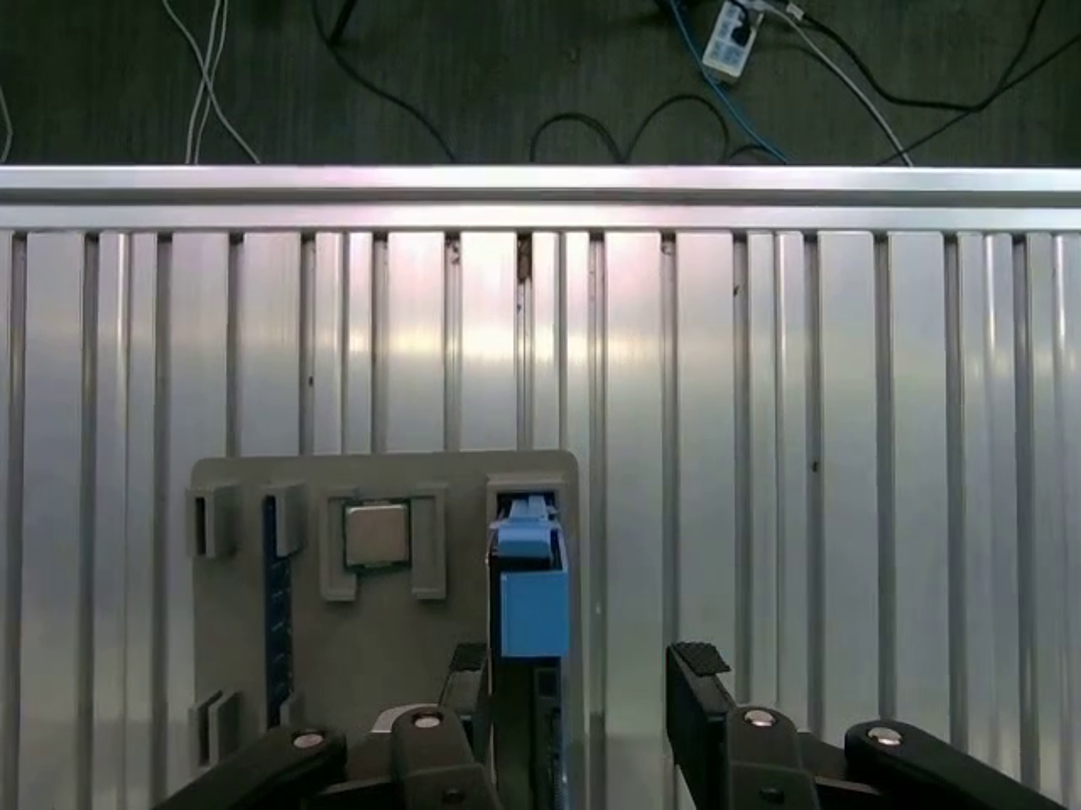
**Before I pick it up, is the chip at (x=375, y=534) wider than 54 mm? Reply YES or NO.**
NO

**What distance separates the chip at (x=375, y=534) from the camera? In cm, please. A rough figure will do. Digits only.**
35

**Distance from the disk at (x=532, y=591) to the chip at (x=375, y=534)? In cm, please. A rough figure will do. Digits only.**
16

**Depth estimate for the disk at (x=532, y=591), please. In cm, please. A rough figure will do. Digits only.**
21

